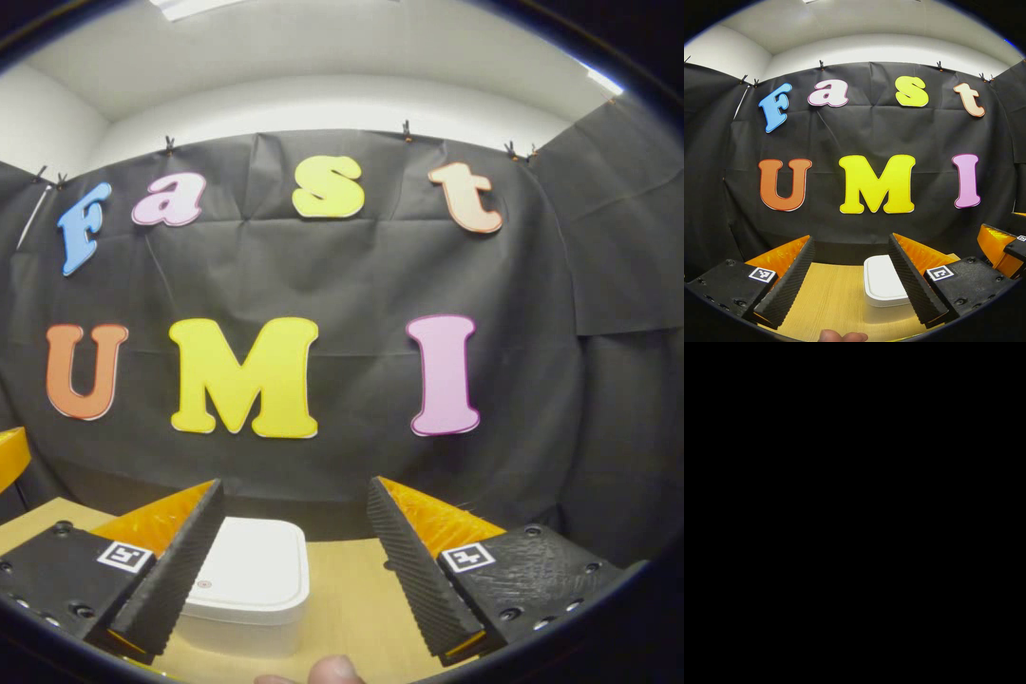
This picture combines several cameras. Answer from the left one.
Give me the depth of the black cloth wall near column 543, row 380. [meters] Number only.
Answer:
0.639
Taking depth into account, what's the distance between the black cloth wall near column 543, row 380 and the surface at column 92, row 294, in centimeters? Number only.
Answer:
126.3
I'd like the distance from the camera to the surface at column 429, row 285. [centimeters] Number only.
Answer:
69.6
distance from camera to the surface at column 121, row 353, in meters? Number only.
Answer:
0.625
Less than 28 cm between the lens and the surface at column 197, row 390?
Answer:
no
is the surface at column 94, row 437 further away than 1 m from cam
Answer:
no
